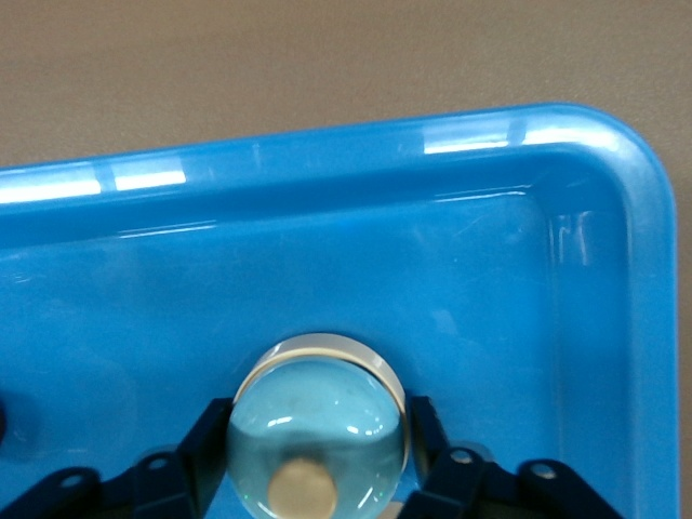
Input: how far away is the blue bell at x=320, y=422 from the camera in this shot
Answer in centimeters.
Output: 12
